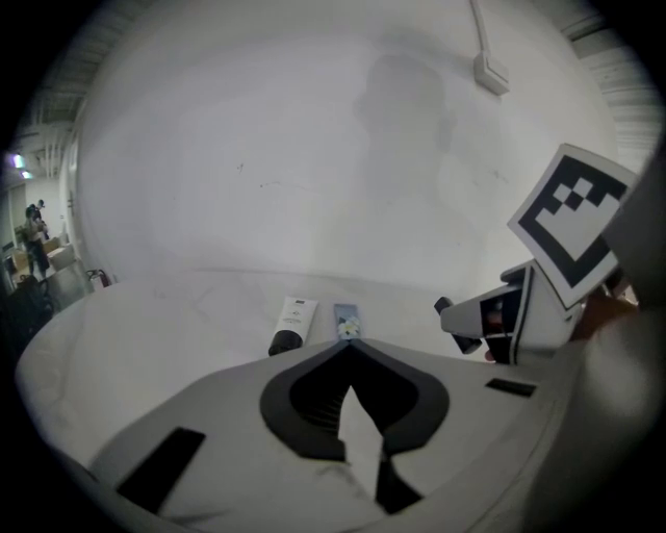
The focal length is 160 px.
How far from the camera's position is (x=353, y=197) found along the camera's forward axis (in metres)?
0.28

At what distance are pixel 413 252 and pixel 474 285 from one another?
0.21 meters

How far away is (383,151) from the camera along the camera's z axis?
0.818 ft

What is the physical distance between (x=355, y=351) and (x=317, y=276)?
0.820 feet

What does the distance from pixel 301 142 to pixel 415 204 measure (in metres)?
0.25

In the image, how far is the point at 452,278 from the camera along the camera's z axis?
33.4 centimetres

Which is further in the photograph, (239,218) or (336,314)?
(239,218)

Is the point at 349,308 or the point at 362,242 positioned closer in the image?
the point at 349,308

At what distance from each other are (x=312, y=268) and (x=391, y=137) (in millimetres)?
303

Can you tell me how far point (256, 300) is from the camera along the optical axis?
0.753 feet

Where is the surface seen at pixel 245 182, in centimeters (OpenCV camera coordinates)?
(-19.5, -16.5, 26.9)

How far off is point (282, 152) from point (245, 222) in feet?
0.53

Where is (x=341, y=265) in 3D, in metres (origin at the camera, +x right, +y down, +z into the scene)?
(0.002, 0.005, 0.328)

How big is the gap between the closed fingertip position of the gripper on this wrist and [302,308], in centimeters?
11.9

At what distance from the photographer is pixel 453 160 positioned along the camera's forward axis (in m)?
0.24

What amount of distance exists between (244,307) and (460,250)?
446 mm

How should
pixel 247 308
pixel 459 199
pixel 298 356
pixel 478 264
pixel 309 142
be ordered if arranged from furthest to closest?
pixel 478 264, pixel 459 199, pixel 309 142, pixel 247 308, pixel 298 356

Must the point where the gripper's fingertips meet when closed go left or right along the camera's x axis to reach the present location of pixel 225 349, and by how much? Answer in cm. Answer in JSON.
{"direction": "left", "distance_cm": 14.1}

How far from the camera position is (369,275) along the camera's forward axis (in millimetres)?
335

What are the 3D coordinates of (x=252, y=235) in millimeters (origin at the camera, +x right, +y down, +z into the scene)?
(-190, -59, 306)

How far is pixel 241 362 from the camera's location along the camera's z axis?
0.441ft

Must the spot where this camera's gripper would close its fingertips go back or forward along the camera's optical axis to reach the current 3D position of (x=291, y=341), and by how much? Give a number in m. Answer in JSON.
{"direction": "forward", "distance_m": 0.036}

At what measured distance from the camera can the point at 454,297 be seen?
0.34m

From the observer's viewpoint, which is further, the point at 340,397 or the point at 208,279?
the point at 208,279

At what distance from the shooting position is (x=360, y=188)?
27.7cm

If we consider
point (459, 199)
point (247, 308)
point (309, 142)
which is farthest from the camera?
point (459, 199)

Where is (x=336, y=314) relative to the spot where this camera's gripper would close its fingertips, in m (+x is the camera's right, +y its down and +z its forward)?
(-0.015, 0.023, 0.114)
